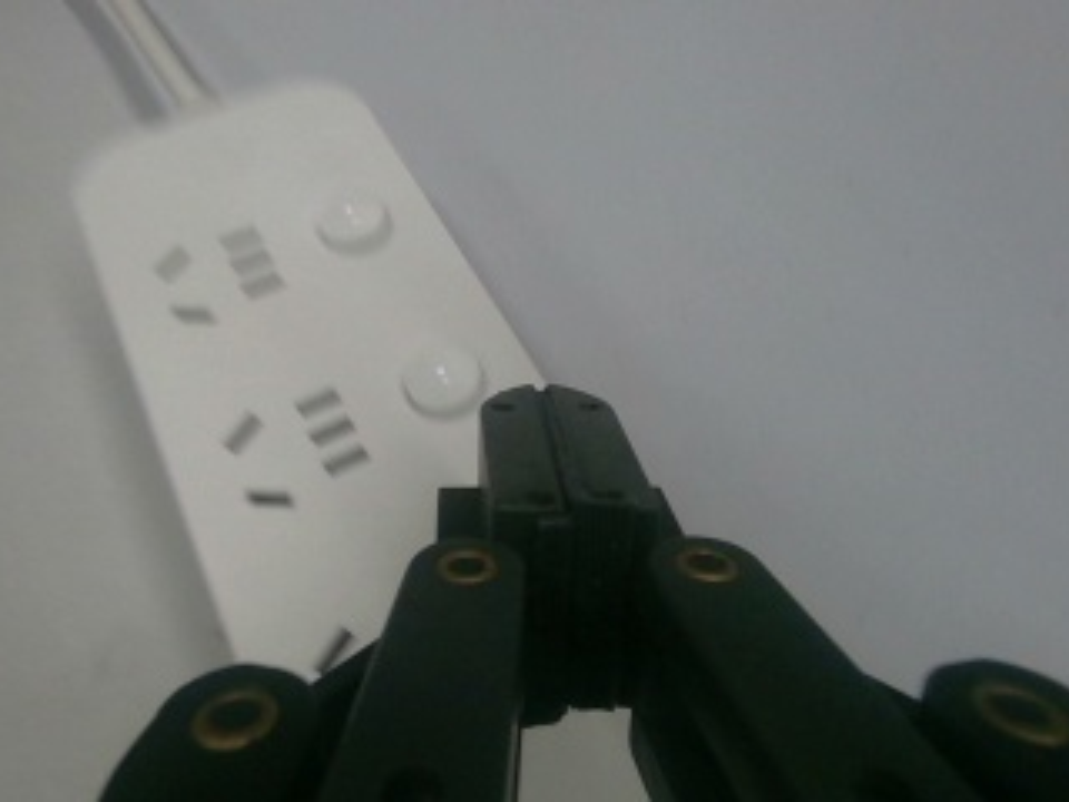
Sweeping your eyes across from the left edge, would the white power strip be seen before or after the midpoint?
before

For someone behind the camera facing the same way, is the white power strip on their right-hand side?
no

